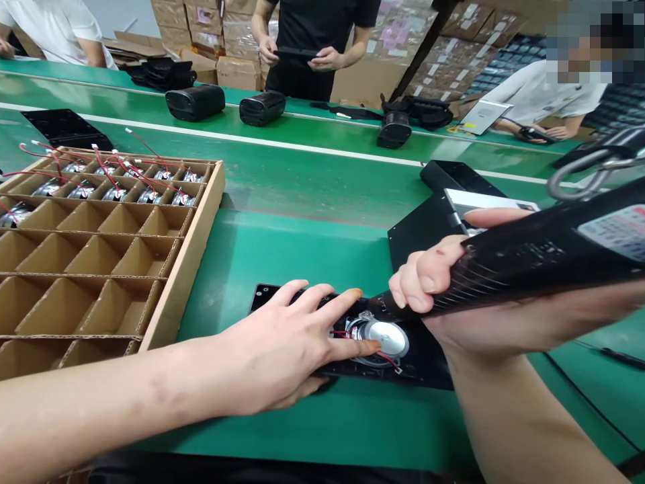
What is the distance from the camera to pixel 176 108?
0.591m

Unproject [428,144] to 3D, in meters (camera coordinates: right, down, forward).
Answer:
(0.485, -0.616, 1.112)

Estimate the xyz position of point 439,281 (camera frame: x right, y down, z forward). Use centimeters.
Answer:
(6.7, 3.1, 13.9)

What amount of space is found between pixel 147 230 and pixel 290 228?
0.223 meters

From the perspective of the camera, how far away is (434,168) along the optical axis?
61.7cm

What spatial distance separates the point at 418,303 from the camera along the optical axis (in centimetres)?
15.1

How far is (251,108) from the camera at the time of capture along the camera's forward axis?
26.03 inches

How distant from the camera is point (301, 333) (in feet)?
0.558

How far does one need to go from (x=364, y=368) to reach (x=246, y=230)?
0.297 metres

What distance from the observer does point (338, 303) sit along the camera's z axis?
21.0 centimetres

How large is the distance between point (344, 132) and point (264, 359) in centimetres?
100.1

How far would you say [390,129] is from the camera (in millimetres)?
770

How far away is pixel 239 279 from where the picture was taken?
289 mm

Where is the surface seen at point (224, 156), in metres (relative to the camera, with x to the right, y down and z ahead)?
(-0.266, -0.309, 0.533)

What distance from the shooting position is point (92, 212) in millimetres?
245
